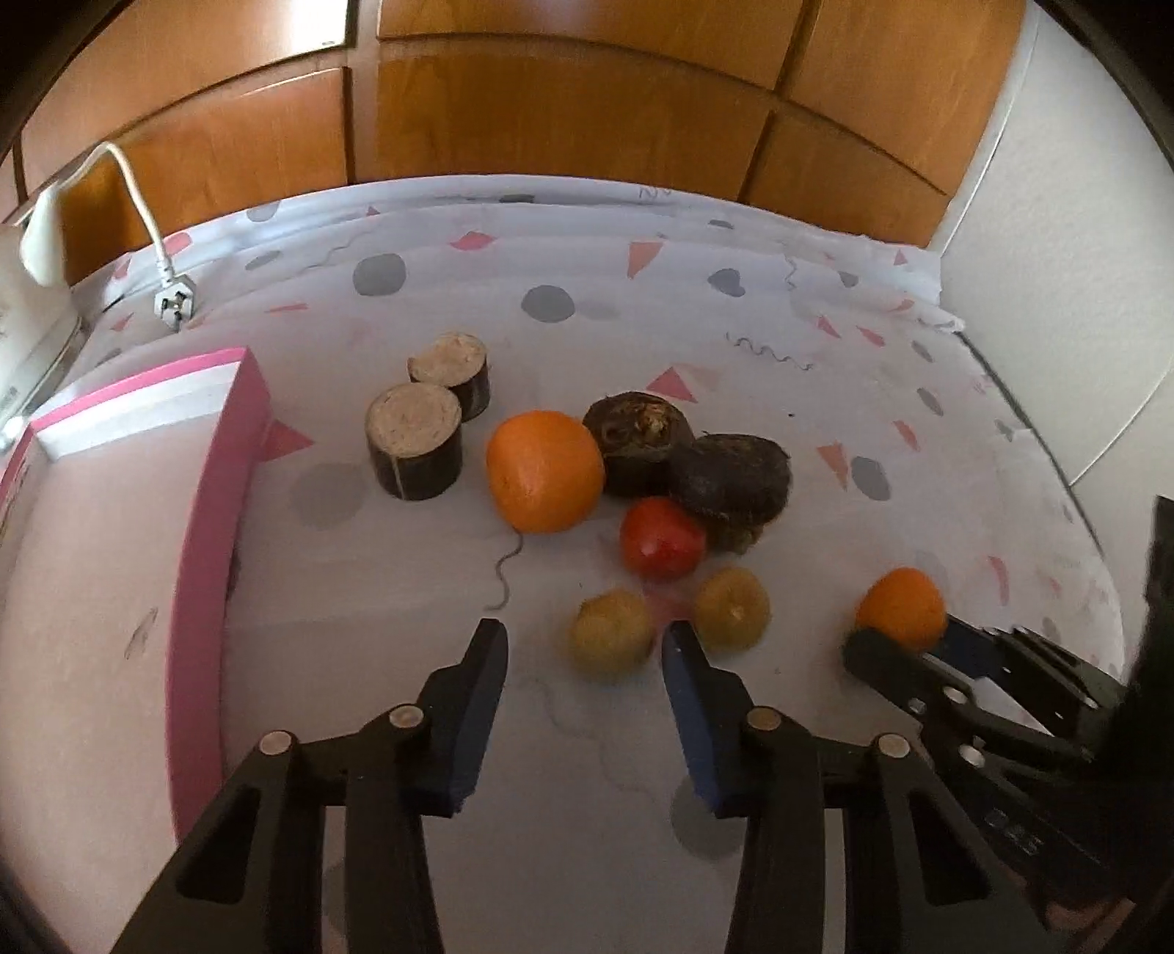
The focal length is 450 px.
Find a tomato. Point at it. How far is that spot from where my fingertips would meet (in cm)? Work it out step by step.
Where the fingertips would meet: pixel (582, 626), depth ~ 13.1 cm
Tomato: pixel (661, 540), depth ~ 13.9 cm
Ahead = object depth - fingertip depth = 13.9 - 13.1 = 0.8 cm
Right of the fingertips ~ 2.5 cm
Down from the fingertips ~ -2.5 cm
Total distance = sqrt(ahead**2 + right**2 + down**2) = sqrt(0.8**2 + 2.5**2 + (-2.5)**2) = 3.6 cm
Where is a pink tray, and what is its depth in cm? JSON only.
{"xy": [213, 514], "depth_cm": 11.0}
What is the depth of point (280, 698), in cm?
10.4
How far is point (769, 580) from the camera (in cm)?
16.0
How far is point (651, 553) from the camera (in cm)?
13.9
